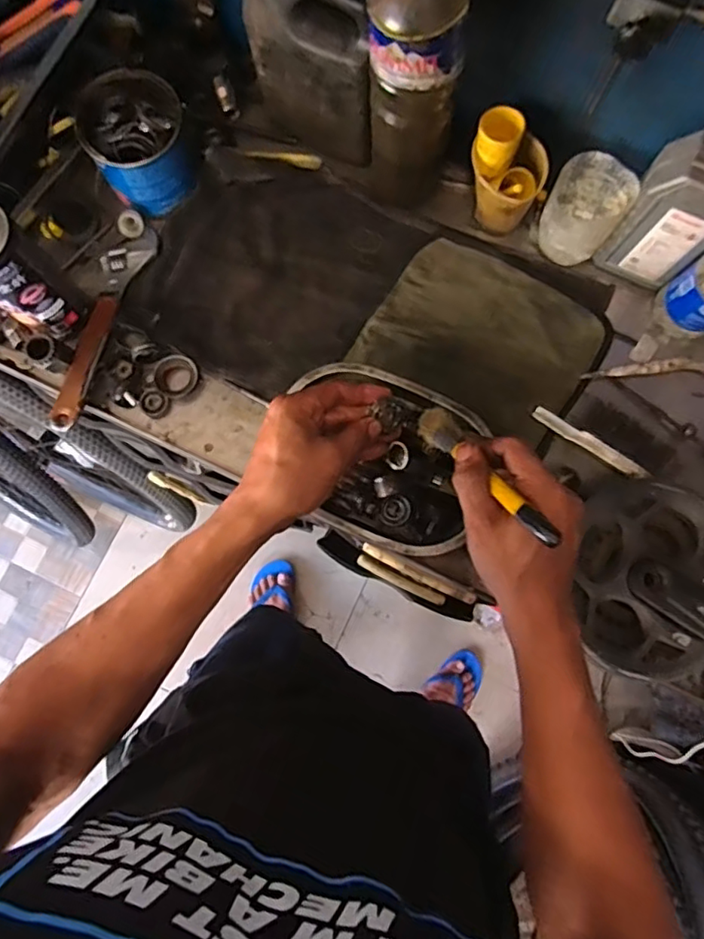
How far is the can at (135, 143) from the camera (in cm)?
59.8
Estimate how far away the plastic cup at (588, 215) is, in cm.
57.9
